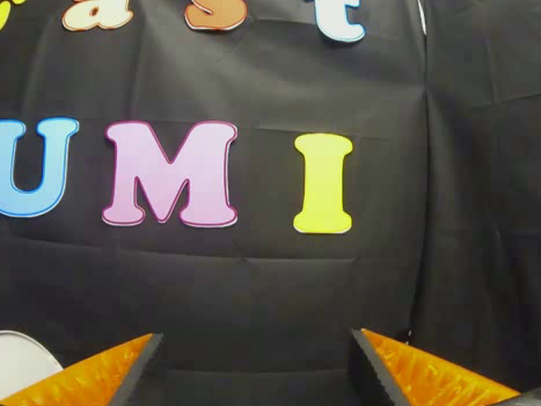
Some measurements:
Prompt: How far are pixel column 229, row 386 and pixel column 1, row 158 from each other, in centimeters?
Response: 100.6 centimeters

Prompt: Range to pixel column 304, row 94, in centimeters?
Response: 104.7 centimeters

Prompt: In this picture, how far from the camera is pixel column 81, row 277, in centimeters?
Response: 91.8 centimeters

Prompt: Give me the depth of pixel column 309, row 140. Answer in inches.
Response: 41.0 inches

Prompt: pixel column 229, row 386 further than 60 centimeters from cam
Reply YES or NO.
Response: YES

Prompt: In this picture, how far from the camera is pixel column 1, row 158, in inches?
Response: 34.3 inches

